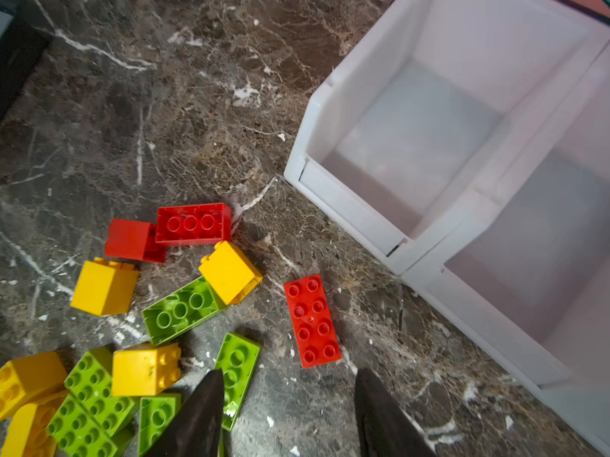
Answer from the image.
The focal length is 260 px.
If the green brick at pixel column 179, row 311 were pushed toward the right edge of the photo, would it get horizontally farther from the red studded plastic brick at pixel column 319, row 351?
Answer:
no
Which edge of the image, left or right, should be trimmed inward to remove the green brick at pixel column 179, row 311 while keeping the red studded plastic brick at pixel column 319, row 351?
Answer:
left
